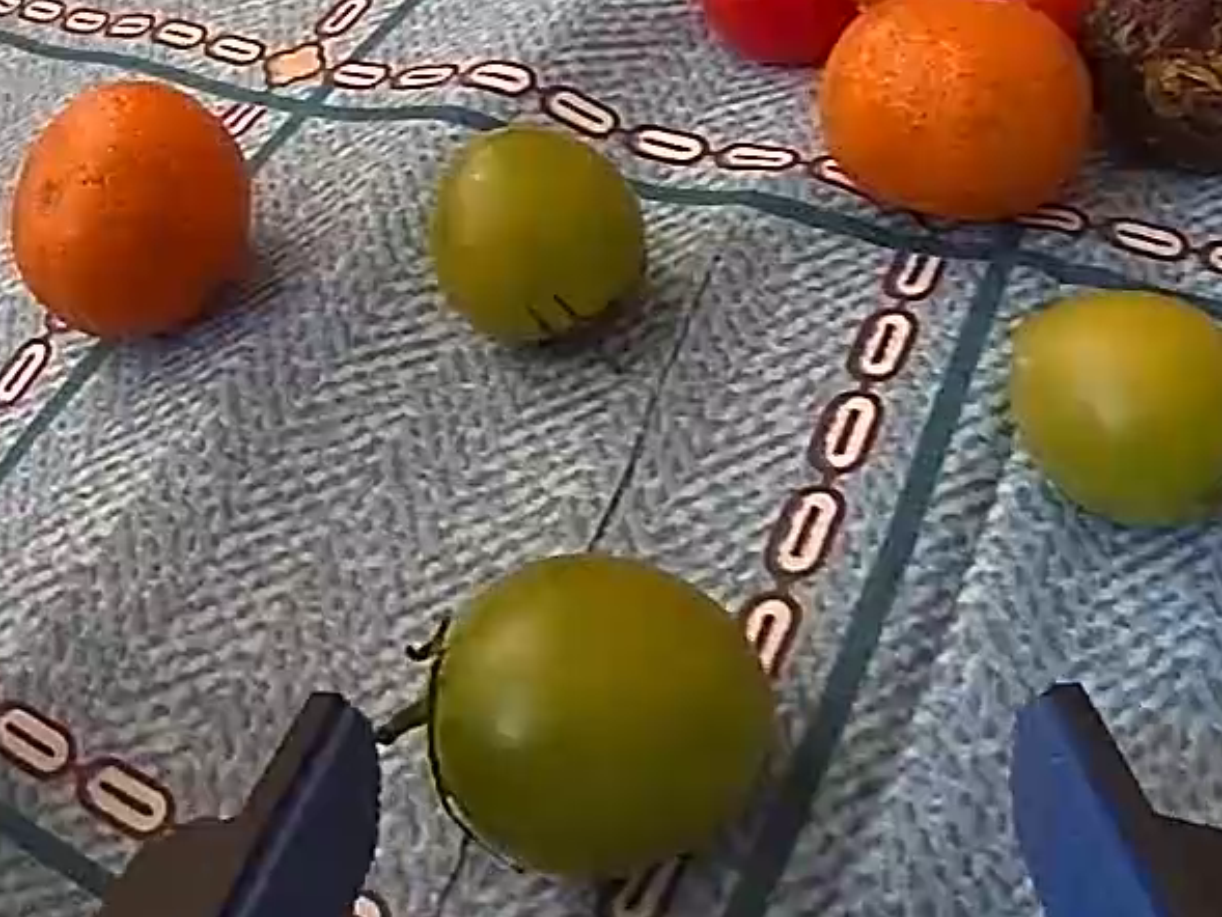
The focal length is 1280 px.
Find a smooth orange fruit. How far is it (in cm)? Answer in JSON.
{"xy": [955, 104], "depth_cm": 16.8}
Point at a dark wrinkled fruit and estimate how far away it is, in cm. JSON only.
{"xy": [1198, 40], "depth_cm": 17.6}
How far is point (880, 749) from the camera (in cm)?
14.0
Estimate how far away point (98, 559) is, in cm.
16.3
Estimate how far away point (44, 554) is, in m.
0.165
